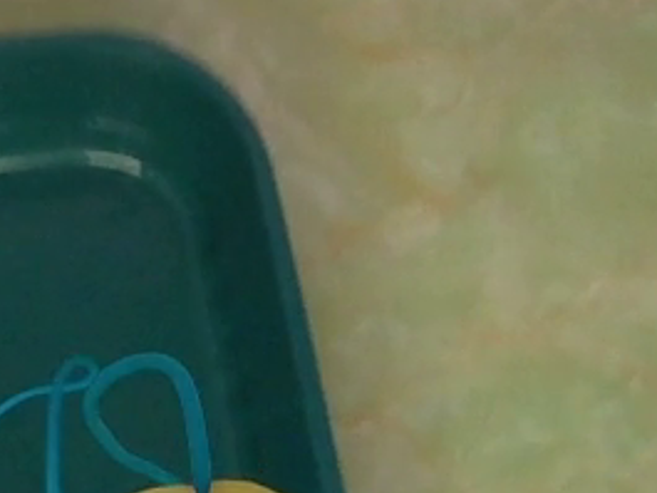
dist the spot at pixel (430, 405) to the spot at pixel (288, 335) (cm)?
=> 8.8 cm
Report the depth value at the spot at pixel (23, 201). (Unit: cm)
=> 30.7 cm
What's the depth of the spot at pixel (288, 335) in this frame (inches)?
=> 10.1 in
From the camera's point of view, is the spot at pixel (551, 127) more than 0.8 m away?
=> no
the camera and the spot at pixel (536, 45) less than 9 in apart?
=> no
